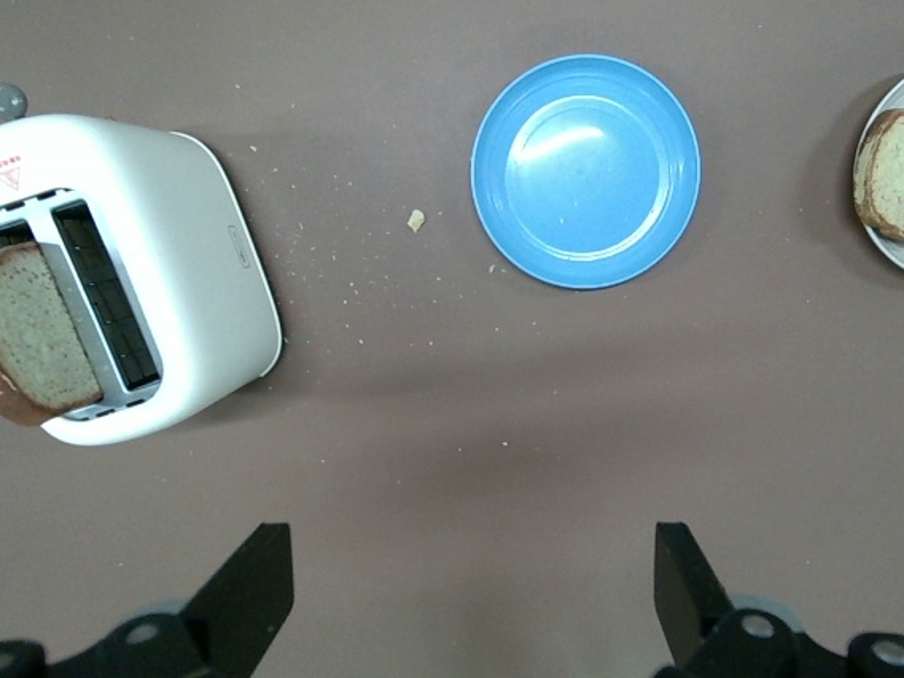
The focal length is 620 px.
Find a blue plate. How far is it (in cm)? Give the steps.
Position in the image: (584, 169)
Endpoints: (534, 68), (637, 275)
Size in pixels = √((637 − 534)² + (275 − 68)²) = 231 px
Actual size ≈ 19.8 cm
Distance = focal length × actual size ÷ size in pixels = 620 × 19.8 ÷ 231 = 53.1 cm
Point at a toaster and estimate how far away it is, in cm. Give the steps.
Position in the image: (129, 207)
Endpoints: (101, 120), (173, 423)
Size in pixels = √((173 − 101)² + (423 − 120)²) = 311 px
Actual size ≈ 20.9 cm
Distance = focal length × actual size ÷ size in pixels = 620 × 20.9 ÷ 311 = 41.7 cm
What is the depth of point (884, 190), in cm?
51.6
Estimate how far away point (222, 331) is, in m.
0.45
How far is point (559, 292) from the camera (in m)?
0.57
